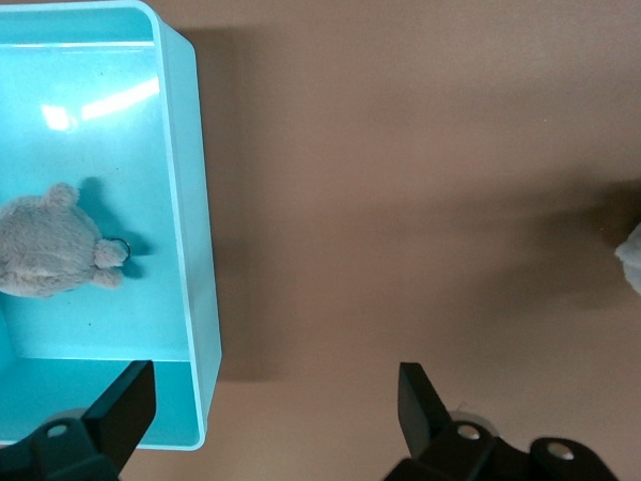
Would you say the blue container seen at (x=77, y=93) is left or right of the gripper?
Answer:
Left
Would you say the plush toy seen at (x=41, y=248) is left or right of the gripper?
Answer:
Left
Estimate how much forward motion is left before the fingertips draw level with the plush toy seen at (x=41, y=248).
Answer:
16.1 centimeters
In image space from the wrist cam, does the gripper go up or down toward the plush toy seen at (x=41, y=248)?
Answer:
Up
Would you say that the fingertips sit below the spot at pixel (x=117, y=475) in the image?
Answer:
No
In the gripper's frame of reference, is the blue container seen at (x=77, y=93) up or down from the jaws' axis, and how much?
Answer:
15.8 centimeters up
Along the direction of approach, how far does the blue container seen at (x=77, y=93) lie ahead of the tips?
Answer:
19.0 centimeters
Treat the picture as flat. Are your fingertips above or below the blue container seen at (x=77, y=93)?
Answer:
Below
